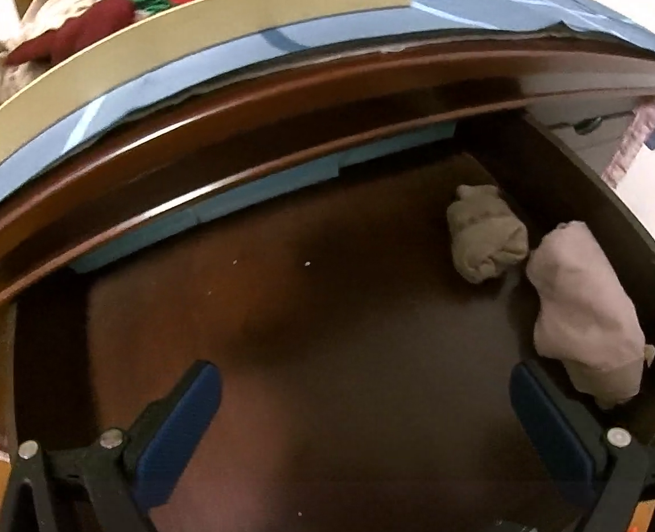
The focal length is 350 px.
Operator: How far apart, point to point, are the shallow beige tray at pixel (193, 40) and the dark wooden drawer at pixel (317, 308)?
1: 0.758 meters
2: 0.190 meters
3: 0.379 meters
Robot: 2: 0.190 meters
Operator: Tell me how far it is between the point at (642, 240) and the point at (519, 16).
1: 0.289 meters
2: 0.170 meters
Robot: 2: 0.170 meters
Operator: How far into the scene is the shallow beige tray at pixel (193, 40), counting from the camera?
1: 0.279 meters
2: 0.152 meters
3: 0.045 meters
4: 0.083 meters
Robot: 2: 0.152 meters
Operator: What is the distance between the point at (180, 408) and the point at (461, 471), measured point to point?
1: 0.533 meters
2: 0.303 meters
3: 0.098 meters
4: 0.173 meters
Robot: 4: 0.173 meters
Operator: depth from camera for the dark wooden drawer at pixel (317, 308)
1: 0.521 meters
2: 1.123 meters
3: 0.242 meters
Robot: 3: 0.242 meters
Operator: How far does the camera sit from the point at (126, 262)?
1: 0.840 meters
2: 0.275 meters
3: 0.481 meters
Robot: 2: 0.275 meters
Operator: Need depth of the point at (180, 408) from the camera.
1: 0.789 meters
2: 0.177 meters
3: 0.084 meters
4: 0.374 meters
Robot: 3: 0.084 meters
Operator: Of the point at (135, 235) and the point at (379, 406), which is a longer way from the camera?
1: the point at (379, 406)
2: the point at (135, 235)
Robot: 2: the point at (135, 235)
